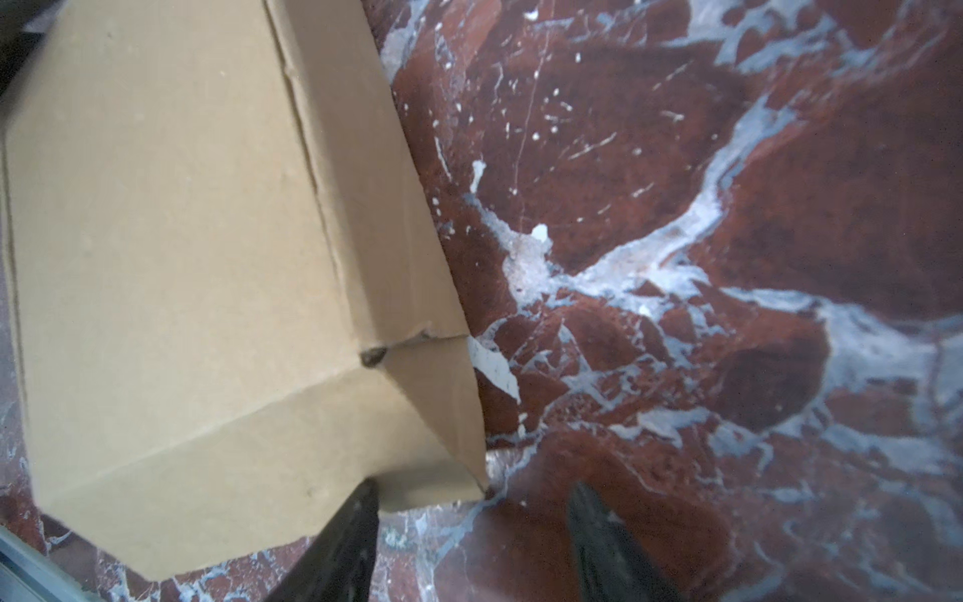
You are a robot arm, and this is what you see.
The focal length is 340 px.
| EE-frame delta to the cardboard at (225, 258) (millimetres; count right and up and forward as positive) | (-61, 58, 22) |
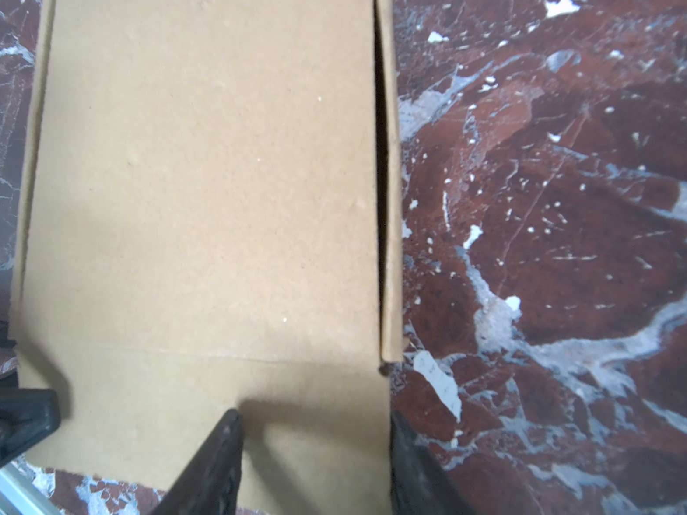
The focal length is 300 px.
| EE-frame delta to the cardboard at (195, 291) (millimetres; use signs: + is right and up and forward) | (-37, 32, 23) |
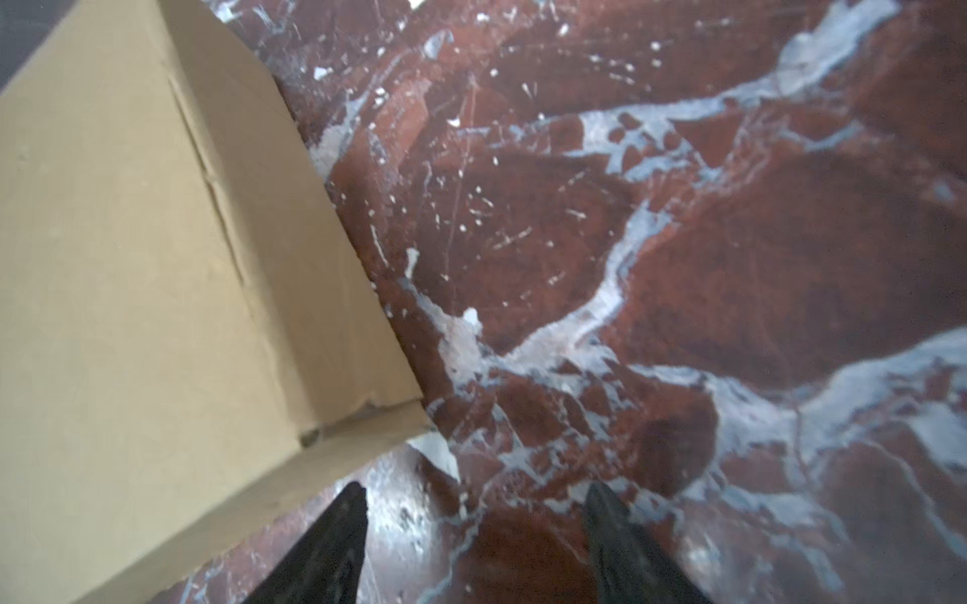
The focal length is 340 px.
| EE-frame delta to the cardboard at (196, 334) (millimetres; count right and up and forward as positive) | (-63, 46, 8) |
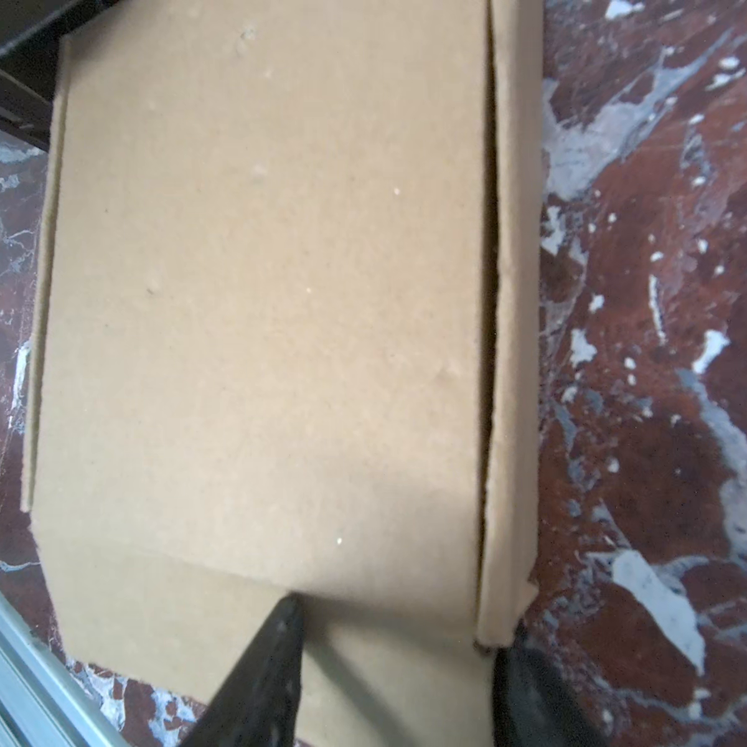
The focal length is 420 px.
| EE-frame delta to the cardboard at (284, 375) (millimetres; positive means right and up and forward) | (-21, 46, 21) |
